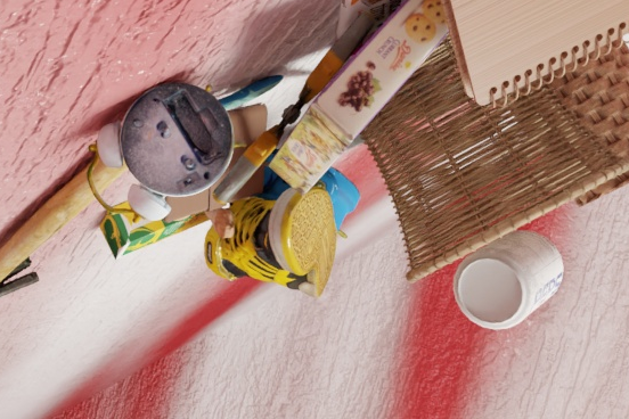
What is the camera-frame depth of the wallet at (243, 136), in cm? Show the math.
Opposite edges: (260, 103), (181, 218)
True span across the line of sight ≈ 12.2 cm
Apparent span = √((260 - 181)² + (218 - 103)²) = 140 px
Focal length ≈ 1050 px
Depth = focal length · true span / apparent span = 1050 · 12.2 / 140 = 91.5 cm
